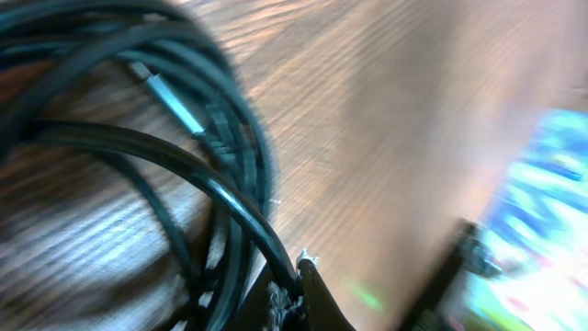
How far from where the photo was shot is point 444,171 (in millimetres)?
288

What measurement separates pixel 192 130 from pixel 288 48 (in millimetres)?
57

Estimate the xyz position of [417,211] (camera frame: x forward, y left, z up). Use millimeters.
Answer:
(271, -112, -41)

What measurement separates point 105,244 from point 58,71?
5.7 cm

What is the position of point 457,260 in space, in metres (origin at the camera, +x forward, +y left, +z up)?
(0.329, -0.180, -0.105)

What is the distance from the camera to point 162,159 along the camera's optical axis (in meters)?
0.09

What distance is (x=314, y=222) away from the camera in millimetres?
175

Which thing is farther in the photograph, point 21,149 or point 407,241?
point 407,241

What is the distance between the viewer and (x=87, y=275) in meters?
0.10

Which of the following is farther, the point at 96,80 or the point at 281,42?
the point at 281,42

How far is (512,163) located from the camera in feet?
1.54

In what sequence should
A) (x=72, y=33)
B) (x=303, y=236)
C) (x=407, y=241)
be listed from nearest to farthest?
(x=72, y=33) < (x=303, y=236) < (x=407, y=241)

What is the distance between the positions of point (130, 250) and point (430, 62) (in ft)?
0.72

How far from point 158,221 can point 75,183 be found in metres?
0.03

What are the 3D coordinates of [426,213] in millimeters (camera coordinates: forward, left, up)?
(287, -127, -46)

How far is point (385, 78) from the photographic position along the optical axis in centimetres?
18.4

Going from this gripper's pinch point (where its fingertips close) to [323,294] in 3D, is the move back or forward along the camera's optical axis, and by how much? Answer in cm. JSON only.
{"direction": "back", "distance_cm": 2.8}

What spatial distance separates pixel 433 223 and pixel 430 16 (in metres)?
0.20

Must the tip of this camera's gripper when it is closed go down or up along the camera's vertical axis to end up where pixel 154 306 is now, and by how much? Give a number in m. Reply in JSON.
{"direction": "down", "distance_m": 0.023}

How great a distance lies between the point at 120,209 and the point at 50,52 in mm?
51

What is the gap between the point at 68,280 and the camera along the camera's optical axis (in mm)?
97

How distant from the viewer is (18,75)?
3.06 inches

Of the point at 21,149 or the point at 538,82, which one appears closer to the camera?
the point at 21,149

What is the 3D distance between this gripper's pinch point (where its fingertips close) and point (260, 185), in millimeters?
46

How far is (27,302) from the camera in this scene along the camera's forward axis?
0.299 ft

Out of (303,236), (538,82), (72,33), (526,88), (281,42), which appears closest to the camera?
(72,33)

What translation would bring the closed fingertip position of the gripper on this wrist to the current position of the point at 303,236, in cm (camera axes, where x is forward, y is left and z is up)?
(7.7, -0.6, -0.7)
